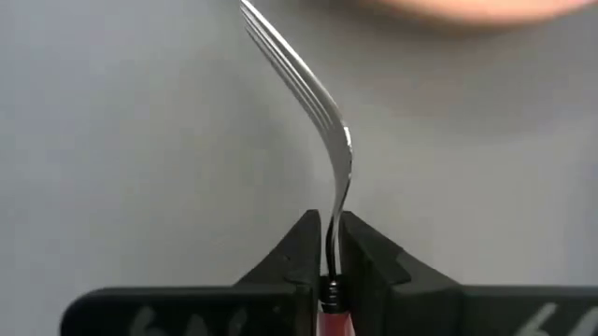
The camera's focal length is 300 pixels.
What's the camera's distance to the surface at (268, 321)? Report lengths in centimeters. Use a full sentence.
The camera is separated from the surface at (268, 321) by 4 cm.
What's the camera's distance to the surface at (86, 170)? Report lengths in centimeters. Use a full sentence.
The camera is separated from the surface at (86, 170) by 13 cm.
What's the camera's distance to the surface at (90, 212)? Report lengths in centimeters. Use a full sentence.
The camera is separated from the surface at (90, 212) by 13 cm.
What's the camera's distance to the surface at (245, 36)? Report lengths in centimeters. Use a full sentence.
The camera is separated from the surface at (245, 36) by 15 cm.
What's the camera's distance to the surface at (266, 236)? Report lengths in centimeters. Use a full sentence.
The camera is separated from the surface at (266, 236) by 16 cm.
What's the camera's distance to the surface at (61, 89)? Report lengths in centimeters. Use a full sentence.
The camera is separated from the surface at (61, 89) by 13 cm.
